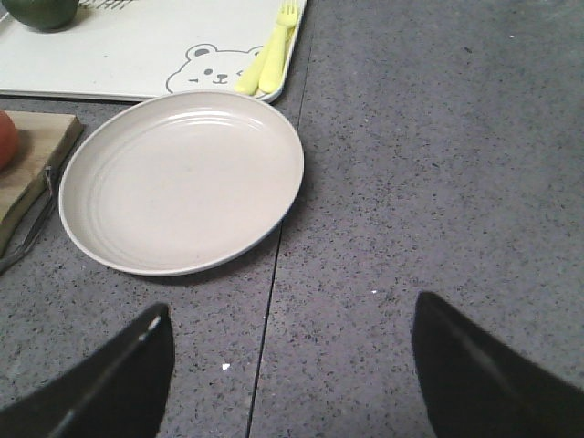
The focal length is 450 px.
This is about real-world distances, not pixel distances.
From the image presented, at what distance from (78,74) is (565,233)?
0.49 meters

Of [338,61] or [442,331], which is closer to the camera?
[442,331]

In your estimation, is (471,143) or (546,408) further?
(471,143)

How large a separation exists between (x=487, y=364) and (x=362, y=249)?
0.848 ft

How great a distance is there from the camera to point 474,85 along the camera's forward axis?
446 millimetres

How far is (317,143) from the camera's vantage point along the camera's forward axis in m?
0.41

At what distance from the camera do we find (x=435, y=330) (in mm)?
99

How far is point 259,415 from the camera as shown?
10.66 inches

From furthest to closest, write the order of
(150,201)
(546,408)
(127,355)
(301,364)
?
(150,201) → (301,364) → (127,355) → (546,408)

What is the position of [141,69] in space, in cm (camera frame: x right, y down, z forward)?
(-16.1, -15.2, 49.5)

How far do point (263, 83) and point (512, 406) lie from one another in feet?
1.38

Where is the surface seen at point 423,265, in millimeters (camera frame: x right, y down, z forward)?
(97, 41, 326)

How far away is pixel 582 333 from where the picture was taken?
0.947 ft

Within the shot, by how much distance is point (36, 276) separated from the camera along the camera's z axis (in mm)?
344

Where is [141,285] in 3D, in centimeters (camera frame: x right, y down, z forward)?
(-10.9, 5.7, 33.3)

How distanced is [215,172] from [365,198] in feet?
0.43

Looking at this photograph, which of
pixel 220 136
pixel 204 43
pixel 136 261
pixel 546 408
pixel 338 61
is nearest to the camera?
pixel 546 408

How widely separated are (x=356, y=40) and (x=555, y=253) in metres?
0.31

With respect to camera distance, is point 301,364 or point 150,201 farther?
point 150,201

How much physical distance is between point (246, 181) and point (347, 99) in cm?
14.0

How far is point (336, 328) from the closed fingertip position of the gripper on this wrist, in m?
0.19

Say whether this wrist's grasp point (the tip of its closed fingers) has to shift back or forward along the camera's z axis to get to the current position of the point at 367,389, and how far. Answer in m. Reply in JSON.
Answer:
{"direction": "forward", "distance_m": 0.159}

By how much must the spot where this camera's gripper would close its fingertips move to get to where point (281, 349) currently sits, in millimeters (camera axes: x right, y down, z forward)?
(-8, 60, 178)

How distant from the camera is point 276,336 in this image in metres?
0.30

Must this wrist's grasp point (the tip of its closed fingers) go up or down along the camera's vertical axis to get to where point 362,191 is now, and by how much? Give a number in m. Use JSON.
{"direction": "up", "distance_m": 0.046}

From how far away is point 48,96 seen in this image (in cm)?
47.7

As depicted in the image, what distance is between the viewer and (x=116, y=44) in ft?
1.74
